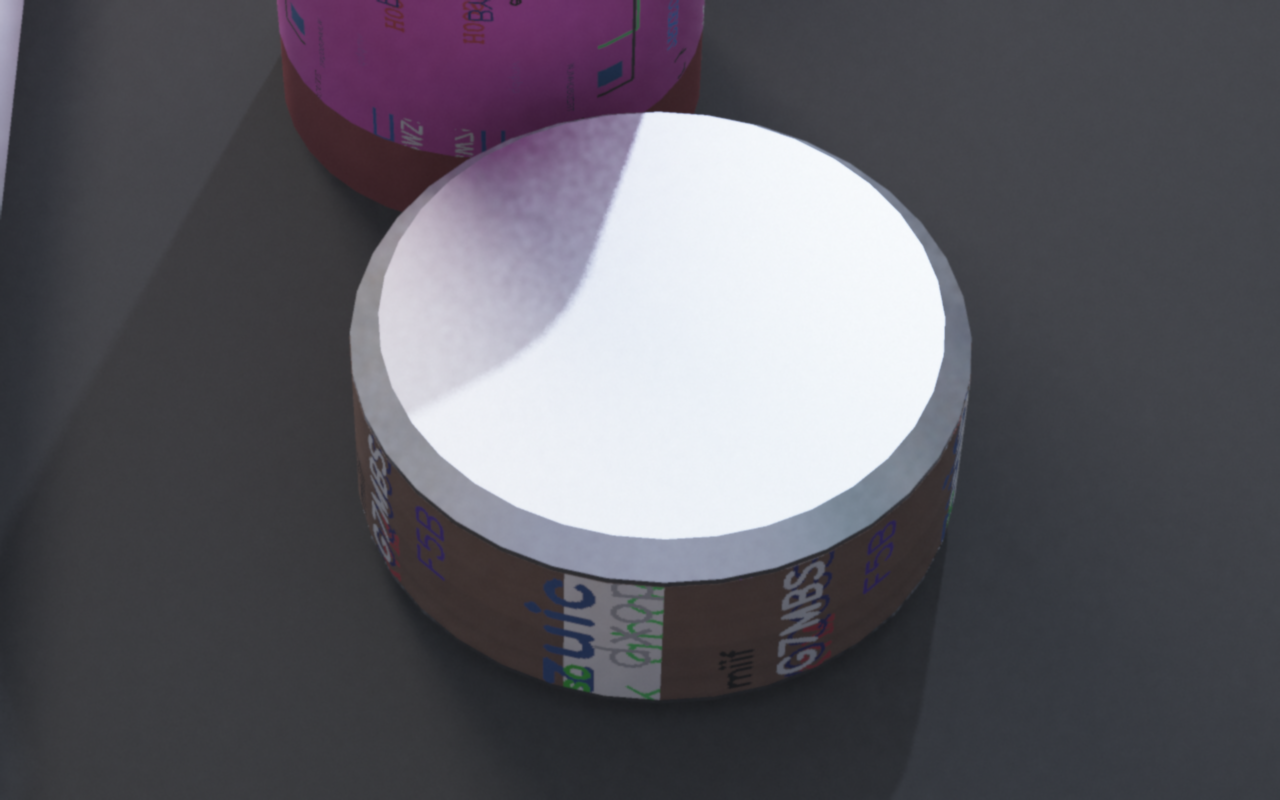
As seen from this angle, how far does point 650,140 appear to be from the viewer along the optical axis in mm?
529

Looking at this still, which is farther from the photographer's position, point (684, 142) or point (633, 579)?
point (684, 142)

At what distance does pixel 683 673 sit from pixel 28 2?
0.172 metres

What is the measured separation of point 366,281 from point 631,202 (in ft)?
0.127

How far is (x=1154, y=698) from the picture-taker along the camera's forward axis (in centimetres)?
51.1

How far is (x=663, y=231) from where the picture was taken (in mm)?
518

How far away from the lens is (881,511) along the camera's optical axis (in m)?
0.491

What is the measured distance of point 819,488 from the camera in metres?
0.489

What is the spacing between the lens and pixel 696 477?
0.490m

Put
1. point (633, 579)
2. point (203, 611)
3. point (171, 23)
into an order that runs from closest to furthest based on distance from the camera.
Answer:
point (633, 579), point (203, 611), point (171, 23)

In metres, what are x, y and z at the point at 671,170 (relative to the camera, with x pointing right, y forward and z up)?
(0.004, 0.525, 0.032)

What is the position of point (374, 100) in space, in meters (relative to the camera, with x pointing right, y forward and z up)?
(-0.039, 0.551, 0.044)

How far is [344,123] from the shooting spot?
0.560 m

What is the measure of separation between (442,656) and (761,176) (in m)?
0.081

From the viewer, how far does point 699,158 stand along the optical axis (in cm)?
52.7

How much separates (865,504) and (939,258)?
0.046 metres

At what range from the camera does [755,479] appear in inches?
19.28

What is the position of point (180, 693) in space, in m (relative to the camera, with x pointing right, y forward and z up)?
(-0.063, 0.509, -0.040)

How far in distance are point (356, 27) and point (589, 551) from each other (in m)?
0.099

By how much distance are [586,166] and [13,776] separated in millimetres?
116

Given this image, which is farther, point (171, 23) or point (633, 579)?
point (171, 23)

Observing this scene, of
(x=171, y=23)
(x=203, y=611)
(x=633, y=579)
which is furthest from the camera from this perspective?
(x=171, y=23)

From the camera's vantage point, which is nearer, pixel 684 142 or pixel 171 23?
pixel 684 142
